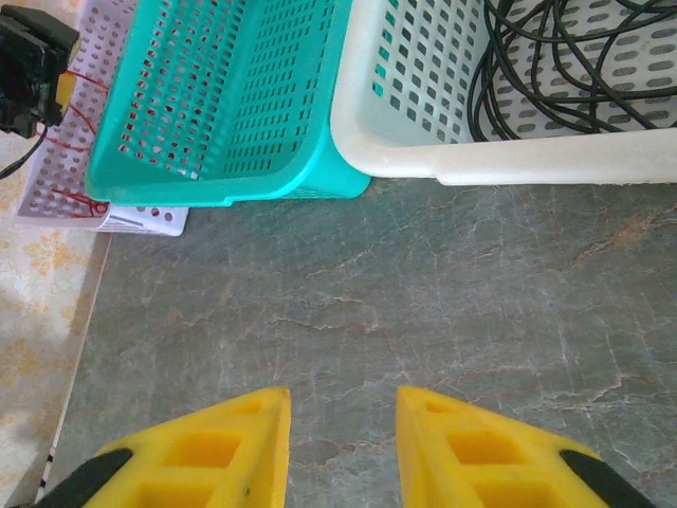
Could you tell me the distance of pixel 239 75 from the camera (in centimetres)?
43.5

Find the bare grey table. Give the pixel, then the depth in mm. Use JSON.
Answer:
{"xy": [444, 287], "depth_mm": 261}

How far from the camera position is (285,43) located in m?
0.407

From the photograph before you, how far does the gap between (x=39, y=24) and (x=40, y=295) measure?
33.7cm

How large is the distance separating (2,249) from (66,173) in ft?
0.394

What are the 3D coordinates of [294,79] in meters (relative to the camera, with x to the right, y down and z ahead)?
(-0.045, -0.160, 0.386)

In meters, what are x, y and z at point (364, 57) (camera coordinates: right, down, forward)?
(0.011, -0.097, 0.207)

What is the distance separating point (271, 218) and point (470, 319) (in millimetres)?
194

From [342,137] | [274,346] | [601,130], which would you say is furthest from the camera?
[274,346]

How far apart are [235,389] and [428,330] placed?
0.578ft

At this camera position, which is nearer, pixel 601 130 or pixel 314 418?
pixel 601 130

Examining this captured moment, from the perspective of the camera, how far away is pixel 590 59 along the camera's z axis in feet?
0.771

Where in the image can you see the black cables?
(550, 64)

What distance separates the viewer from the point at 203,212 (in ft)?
1.386

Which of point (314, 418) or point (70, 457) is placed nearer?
point (314, 418)

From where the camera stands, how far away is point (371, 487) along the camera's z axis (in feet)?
0.842

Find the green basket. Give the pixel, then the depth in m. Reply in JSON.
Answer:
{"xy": [213, 95], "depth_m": 0.425}

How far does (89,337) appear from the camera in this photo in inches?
19.46

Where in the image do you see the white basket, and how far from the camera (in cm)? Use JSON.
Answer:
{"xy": [529, 159], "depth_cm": 14.4}

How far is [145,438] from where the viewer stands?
67 millimetres

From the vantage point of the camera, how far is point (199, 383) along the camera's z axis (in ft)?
1.201
